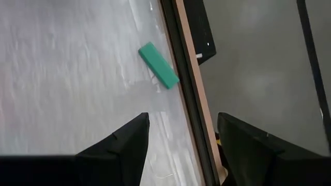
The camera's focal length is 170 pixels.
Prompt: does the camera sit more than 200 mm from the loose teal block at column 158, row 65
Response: yes

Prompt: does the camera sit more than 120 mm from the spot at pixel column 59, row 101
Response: yes

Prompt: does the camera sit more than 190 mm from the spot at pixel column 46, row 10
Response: yes

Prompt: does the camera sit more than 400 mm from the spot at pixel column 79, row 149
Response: no

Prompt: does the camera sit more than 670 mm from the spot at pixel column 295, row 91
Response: yes

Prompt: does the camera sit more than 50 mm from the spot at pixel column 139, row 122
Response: yes

